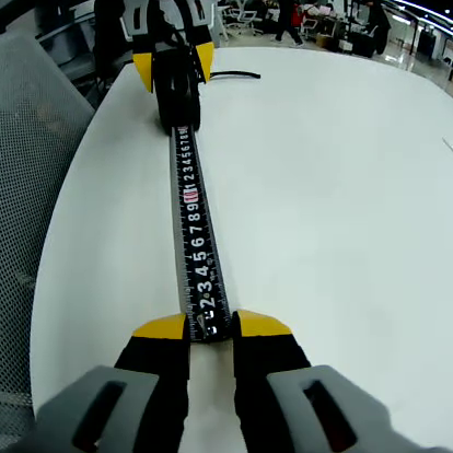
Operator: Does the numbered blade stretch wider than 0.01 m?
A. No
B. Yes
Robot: B
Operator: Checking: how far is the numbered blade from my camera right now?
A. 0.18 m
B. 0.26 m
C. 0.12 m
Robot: C
